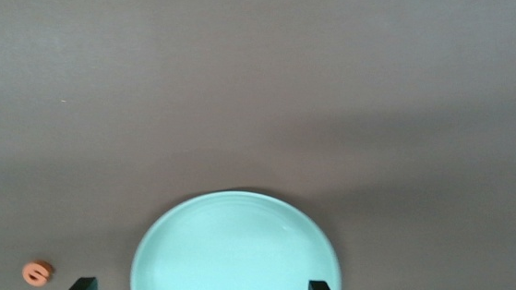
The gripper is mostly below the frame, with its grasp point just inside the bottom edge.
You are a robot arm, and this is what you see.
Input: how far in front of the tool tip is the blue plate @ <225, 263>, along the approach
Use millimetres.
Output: Roughly 186 mm ahead of the tips.
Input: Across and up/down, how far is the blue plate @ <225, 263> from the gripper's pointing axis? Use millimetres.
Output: It's 9 mm to the right and 67 mm down in the gripper's frame.
